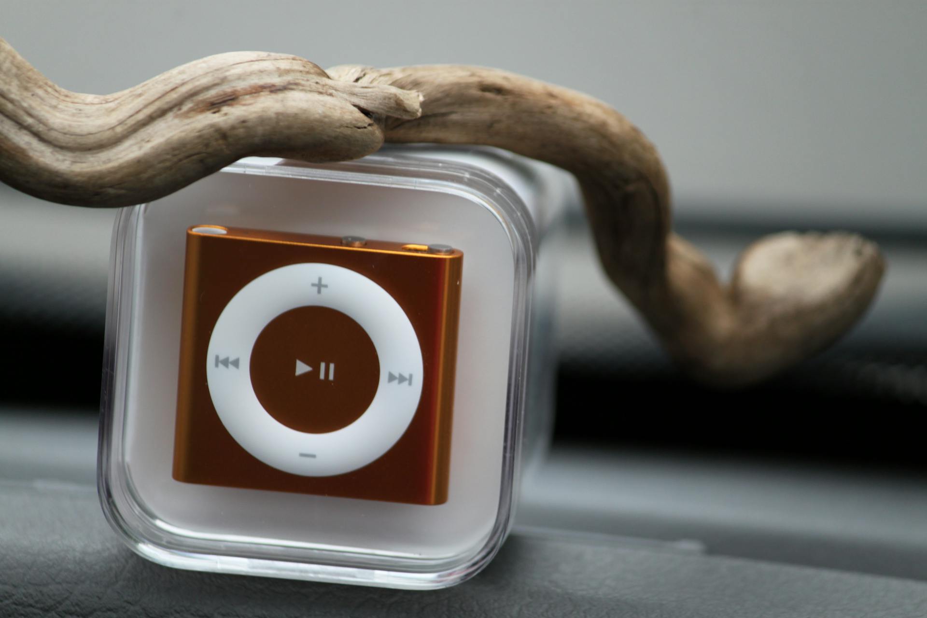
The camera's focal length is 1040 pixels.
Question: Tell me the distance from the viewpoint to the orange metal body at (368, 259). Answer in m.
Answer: 0.117 m.

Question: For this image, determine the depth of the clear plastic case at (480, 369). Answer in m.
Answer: 0.119 m.

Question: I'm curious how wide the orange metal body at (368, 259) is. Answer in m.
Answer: 0.031 m.

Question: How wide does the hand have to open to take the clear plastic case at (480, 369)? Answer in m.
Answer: 0.055 m.

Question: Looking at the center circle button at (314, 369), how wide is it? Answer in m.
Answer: 0.015 m.

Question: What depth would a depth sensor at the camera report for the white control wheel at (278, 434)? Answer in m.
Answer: 0.117 m.

